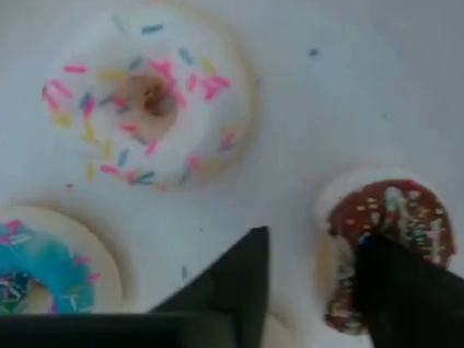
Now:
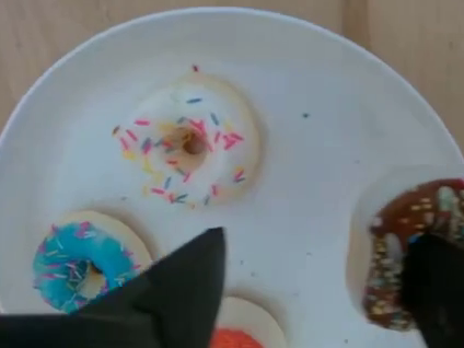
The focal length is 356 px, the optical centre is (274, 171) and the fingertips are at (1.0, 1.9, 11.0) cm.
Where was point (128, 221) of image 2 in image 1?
[78, 216]
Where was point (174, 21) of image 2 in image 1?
out of view
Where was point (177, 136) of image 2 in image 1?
[134, 90]
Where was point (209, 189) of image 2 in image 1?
[185, 163]
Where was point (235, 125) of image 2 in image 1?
[218, 64]
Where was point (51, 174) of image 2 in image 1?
out of view
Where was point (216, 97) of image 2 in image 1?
[185, 23]
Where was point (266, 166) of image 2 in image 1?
[263, 126]
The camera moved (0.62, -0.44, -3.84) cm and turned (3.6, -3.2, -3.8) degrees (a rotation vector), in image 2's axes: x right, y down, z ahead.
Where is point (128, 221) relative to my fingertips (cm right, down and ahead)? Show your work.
Match in image 1: (78, 216)
Lens distortion: small
Without the rotation = (78, 216) rotated by (-3.6, 3.2, 3.8) degrees = (98, 225)
Parallax in x = 98 - 128 = -30 px
Pixels from centre = 98 - 274 = -176 px
Depth = (focal length * move right - pixels from centre * move ahead) / parallax = (356 * 0.62 - (-176) * (-3.84)) / (-30) = (220.72 - 675.84) / (-30) = -455.12 / (-30) = 15.2 cm
Right of the camera = (x - centre x) * depth / focal length = (128 - 274) * 15.2 / 356 = -6.2 cm
Down from the camera = (y - centre y) * depth / focal length = (221 - 171) * 15.2 / 356 = 2.1 cm
From the fingertips = (right, down, depth) - fingertips = (-6.2, 2.1, 15.2) - (1.0, 1.9, 11.0) = (-7.2, 0.2, 4.2) cm
Between the fingers? no
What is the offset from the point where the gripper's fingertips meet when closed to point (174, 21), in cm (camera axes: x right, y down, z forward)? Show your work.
Match in image 1: out of view, so can't triangulate
Estimated depth: about 11.7 cm
Right of the camera = (x - centre x) * depth / focal length = (174 - 274) * 11.7 / 356 = -3.3 cm
Down from the camera = (y - centre y) * depth / focal length = (21 - 171) * 11.7 / 356 = -4.9 cm
From the fingertips = (right, down, depth) - fingertips = (-3.3, -4.9, 11.7) - (1.0, 1.9, 11.0) = (-4.3, -6.8, 0.7) cm
Between the fingers? no
